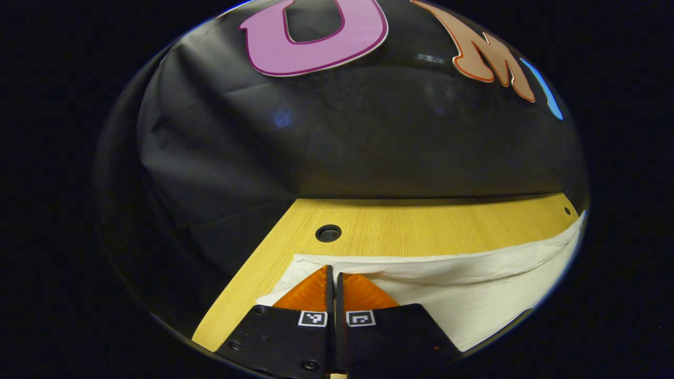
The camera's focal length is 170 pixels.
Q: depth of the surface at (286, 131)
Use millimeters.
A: approx. 310 mm
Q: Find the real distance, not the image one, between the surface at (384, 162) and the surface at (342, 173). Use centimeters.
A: approx. 9.4 cm
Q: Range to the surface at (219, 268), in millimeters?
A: approx. 470 mm
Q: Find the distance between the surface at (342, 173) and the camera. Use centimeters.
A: approx. 35.9 cm
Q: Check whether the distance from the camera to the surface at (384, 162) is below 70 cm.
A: yep
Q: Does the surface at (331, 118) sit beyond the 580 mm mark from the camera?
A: nope
